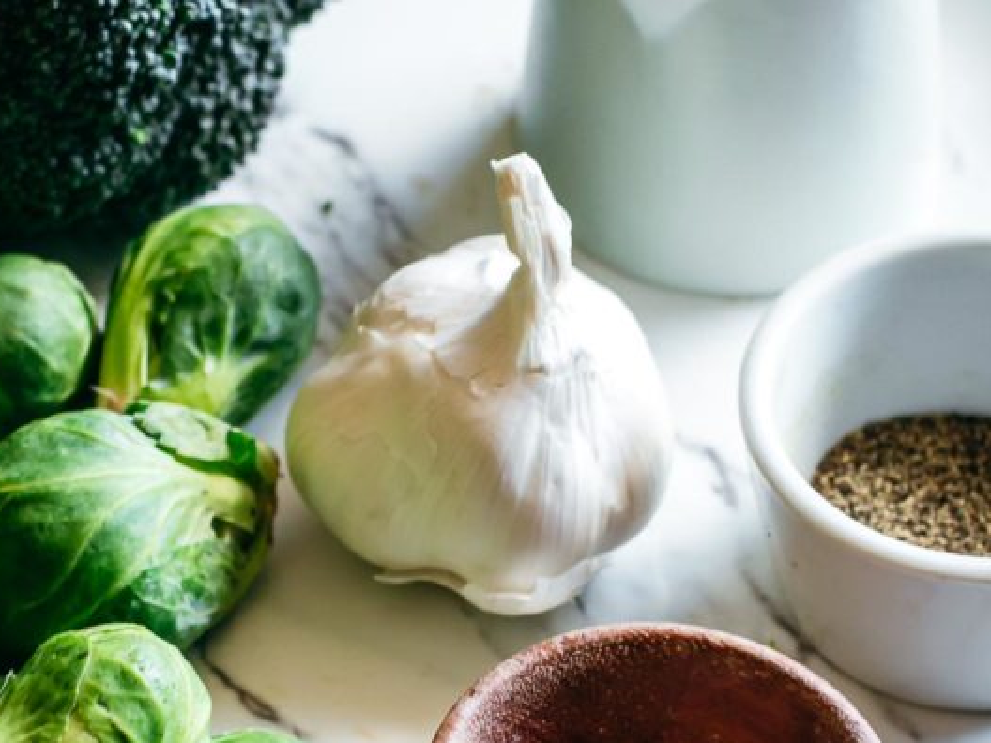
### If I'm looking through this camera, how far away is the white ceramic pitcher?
49.0 centimeters

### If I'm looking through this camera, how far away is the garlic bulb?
46.2 centimeters

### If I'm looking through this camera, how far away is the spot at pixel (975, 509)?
48.2 centimeters

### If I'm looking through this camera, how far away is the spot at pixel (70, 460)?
45.6 centimeters

